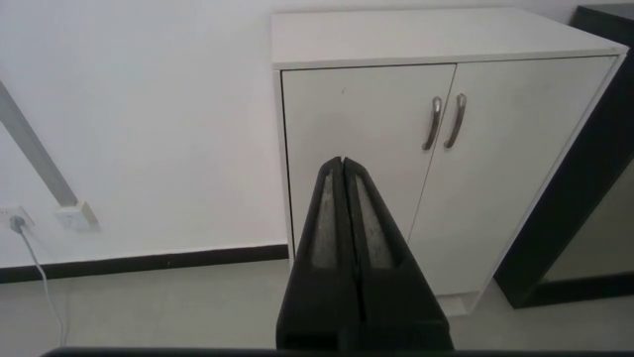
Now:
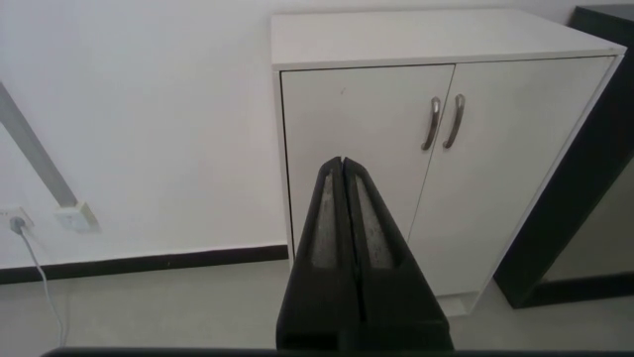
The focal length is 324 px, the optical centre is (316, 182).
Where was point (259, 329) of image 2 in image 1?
[258, 329]
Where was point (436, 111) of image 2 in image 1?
[437, 111]
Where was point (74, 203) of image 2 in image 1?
[75, 203]
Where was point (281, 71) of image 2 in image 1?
[282, 71]
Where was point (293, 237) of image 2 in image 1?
[294, 237]
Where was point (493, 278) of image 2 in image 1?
[494, 278]
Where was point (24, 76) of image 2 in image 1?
[23, 75]
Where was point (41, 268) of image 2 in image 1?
[40, 267]
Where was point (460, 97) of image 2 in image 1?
[461, 97]
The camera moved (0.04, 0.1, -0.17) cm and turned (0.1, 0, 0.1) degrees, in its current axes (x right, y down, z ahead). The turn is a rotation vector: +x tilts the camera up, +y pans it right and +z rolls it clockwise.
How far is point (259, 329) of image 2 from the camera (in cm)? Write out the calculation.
In image 1: (258, 329)
Lens distortion: small
With the camera's turn undone = (258, 329) rotated by (-0.1, 0, -0.1) degrees = (258, 330)
Disparity in x = 258 − 259 = -1 px, too small to triangulate
Depth ≈ 87.4 cm
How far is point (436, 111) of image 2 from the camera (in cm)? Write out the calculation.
In image 1: (437, 111)
Lens distortion: small
With the camera's turn undone = (437, 111) rotated by (-0.1, 0, -0.1) degrees = (437, 111)
Disparity in x = 437 − 436 = 1 px, too small to triangulate
Depth ≈ 45.3 cm
